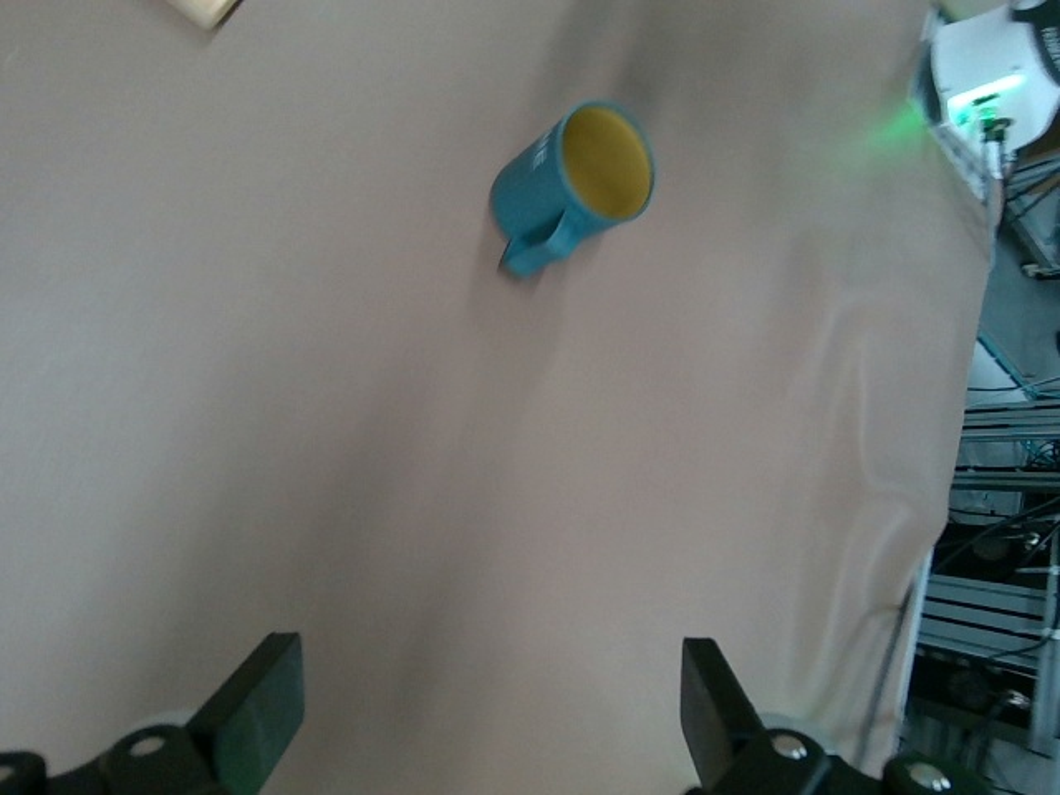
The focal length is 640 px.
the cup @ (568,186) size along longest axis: 0.120 m.
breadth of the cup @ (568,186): 0.071 m.
